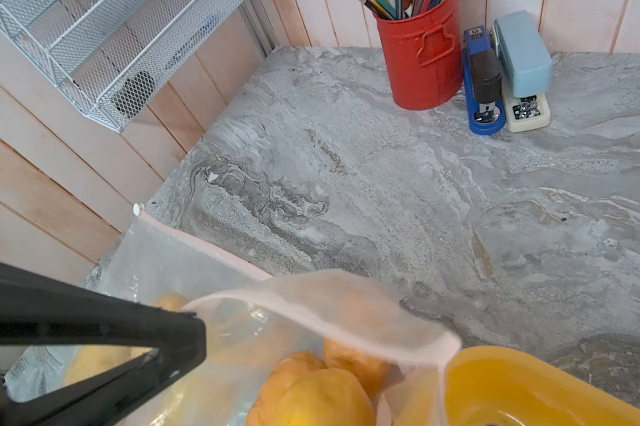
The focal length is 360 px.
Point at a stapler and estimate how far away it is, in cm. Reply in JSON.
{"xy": [524, 55], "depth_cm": 36.7}
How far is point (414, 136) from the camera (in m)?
0.46
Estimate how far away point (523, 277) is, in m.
0.32
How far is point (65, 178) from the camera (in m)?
0.58
